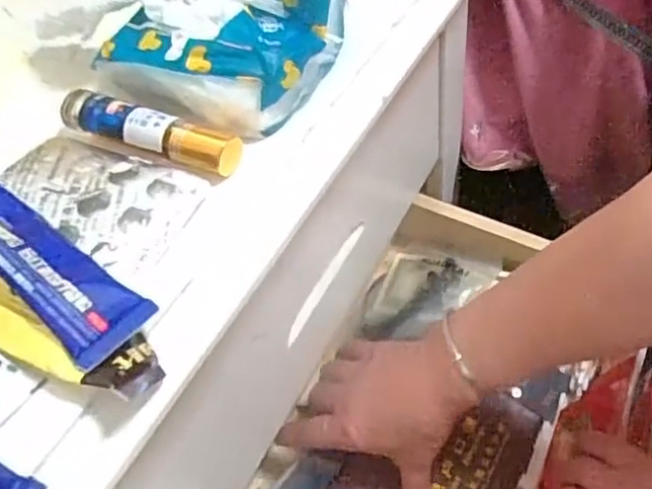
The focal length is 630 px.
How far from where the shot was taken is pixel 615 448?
0.412m

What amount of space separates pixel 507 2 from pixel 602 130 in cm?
15.3

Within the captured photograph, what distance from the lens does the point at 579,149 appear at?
1.900 feet

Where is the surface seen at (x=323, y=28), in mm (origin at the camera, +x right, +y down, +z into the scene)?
(0, -112, 319)

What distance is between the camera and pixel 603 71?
20.10 inches

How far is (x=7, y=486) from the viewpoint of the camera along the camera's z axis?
23.4cm

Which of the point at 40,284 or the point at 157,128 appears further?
the point at 157,128

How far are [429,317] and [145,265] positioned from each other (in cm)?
34.0

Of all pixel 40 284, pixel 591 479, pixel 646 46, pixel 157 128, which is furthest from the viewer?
pixel 646 46

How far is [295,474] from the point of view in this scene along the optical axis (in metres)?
0.521

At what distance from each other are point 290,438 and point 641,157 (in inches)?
15.10

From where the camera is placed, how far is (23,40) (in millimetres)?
372

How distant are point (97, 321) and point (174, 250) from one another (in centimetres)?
4.2

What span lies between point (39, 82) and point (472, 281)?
0.370 metres

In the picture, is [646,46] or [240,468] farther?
[240,468]

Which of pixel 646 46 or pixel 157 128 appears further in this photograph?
pixel 646 46

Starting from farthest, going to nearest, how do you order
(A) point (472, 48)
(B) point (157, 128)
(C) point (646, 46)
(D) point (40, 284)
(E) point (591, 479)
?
(A) point (472, 48), (C) point (646, 46), (E) point (591, 479), (B) point (157, 128), (D) point (40, 284)

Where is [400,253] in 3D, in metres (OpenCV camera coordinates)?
(0.078, 0.006, 0.630)

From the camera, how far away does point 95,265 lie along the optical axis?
26.7 cm

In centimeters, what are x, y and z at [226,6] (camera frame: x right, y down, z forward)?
(-4.8, -12.0, 31.5)

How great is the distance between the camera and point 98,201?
29.0 centimetres

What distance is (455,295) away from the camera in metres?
0.565

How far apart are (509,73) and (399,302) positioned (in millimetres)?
240
